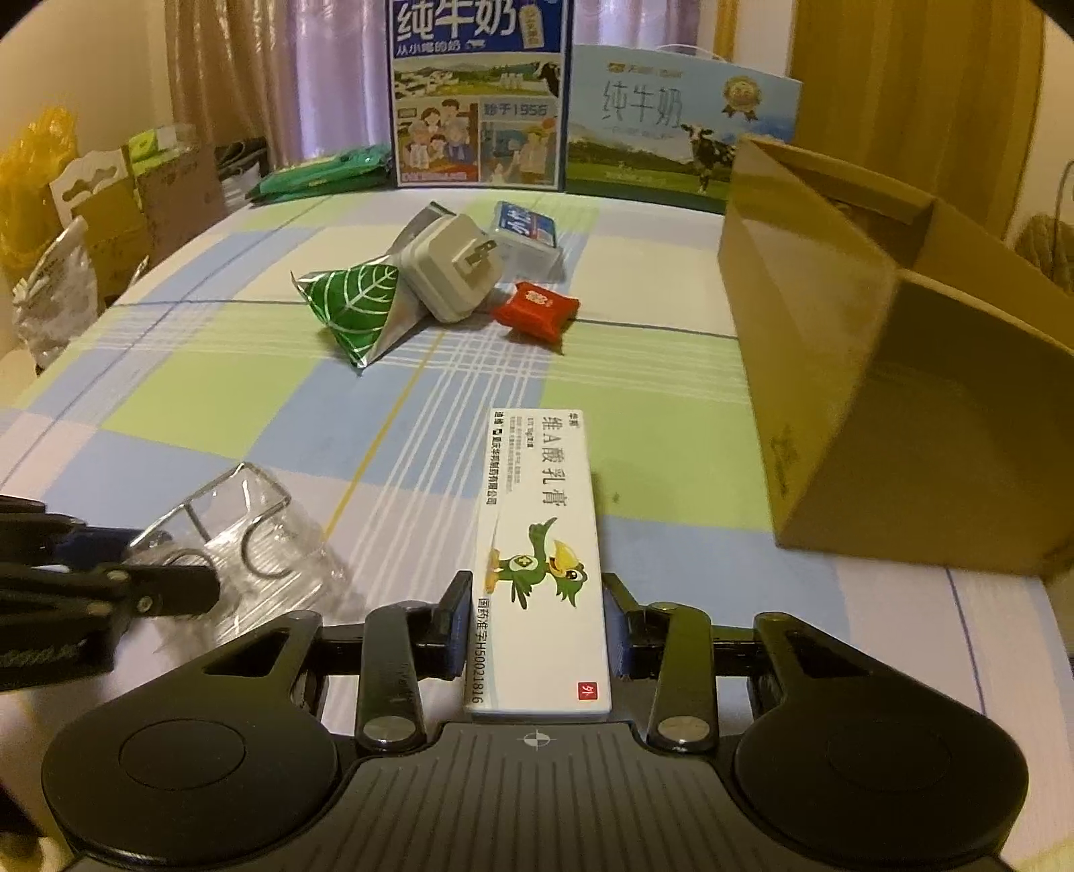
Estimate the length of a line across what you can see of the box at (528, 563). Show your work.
Real size ≈ 3.4 cm
Edge pixels: (473, 562), (599, 565)
Size in pixels = sqrt((599 - 473)^2 + (565 - 562)^2) = 126 px
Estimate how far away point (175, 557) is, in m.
0.153
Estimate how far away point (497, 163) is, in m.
0.541
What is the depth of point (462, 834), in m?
0.041
